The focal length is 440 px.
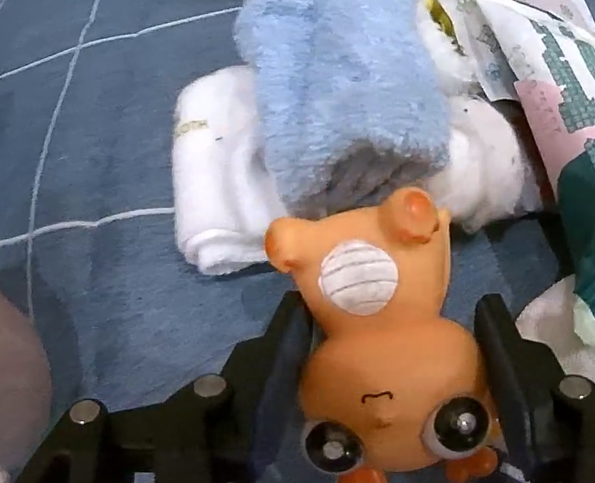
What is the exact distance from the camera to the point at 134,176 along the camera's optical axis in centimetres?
18.3

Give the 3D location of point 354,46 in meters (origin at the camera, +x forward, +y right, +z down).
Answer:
(0.114, 0.015, -0.055)

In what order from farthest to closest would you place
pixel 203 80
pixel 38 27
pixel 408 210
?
pixel 38 27
pixel 203 80
pixel 408 210

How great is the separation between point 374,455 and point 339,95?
0.090 m

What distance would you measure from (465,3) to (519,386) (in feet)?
0.458

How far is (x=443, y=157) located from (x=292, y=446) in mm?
101

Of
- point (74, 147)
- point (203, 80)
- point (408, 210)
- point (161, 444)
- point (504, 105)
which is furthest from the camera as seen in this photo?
point (74, 147)

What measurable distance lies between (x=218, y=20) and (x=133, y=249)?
0.450ft

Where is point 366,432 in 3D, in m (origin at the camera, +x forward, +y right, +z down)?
(0.091, 0.014, 0.043)

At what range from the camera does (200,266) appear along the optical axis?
14.6 cm

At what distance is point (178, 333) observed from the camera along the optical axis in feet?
0.500

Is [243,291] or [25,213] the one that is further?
[25,213]

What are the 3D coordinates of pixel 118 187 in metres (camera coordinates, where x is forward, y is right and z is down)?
(0.182, -0.080, -0.021)

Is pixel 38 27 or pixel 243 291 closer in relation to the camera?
pixel 243 291

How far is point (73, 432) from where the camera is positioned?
0.071 meters

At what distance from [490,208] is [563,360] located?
54mm

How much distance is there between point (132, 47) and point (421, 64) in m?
0.181

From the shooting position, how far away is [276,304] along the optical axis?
15.4cm

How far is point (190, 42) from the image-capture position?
0.216m

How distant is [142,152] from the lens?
189 millimetres

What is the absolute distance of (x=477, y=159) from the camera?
12.1 centimetres

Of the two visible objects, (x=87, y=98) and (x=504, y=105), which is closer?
(x=504, y=105)

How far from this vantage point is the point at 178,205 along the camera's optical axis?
0.152 meters
